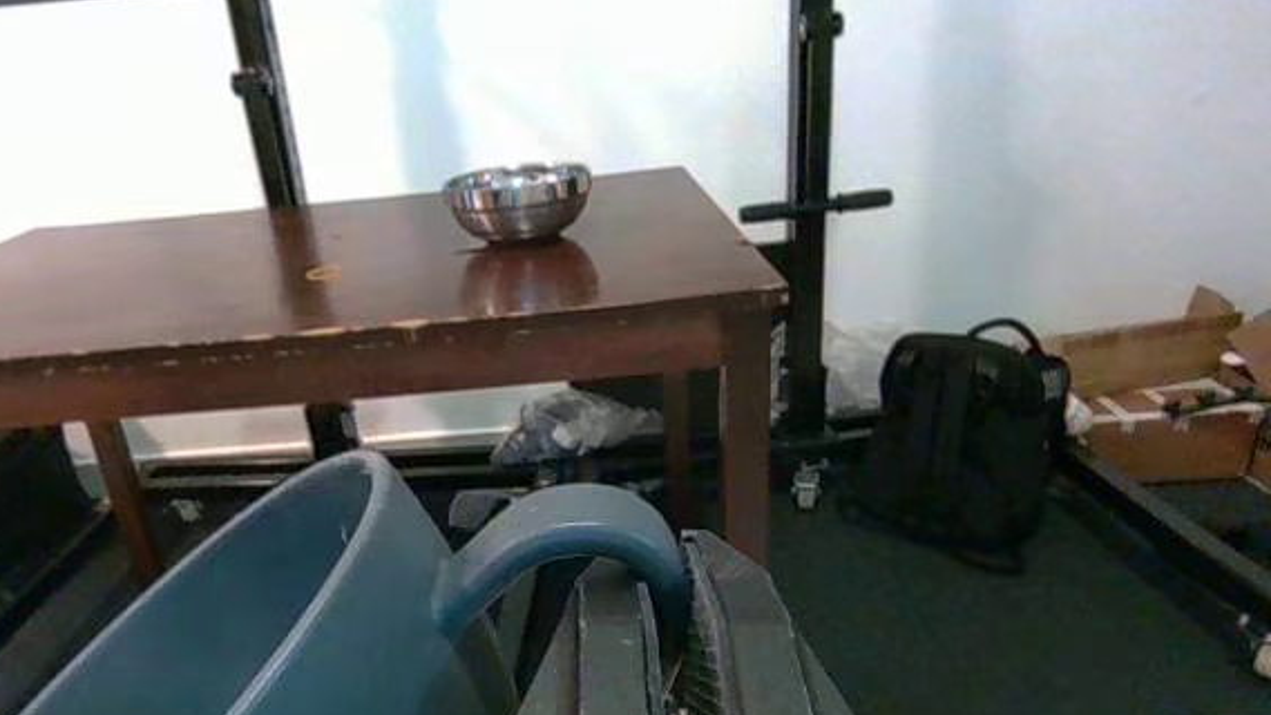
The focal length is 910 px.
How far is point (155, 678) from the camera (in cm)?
17.5
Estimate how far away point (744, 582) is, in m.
0.092
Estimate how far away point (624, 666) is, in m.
0.081
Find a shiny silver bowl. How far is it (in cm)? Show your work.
Location: (517, 202)
Opposite edges: (452, 211), (587, 196)
Apparent size = √((587 - 452)² + (211 - 196)²) = 136 px
True size ≈ 14.0 cm
Depth = focal length · true size / apparent size = 910 · 14.0 / 136 = 93.7 cm
